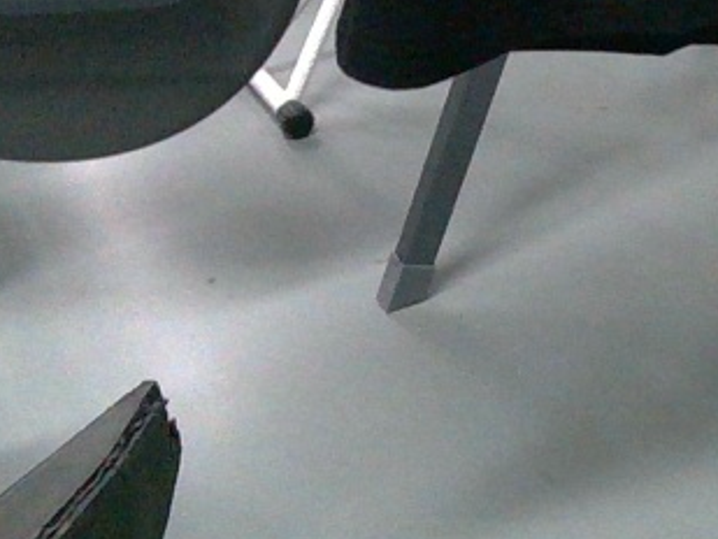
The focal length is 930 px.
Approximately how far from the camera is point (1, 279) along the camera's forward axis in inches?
41.78

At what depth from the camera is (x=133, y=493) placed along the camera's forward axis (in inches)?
3.63

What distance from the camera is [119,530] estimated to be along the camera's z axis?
0.294ft

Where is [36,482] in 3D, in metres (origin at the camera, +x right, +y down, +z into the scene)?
(-0.027, 0.018, 0.084)

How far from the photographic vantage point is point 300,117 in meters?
1.272

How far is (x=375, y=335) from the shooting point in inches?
37.87

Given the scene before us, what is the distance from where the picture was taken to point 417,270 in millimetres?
964

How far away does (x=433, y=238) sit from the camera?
36.78 inches

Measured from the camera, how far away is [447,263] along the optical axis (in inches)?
41.82

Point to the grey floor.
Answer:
(688, 389)
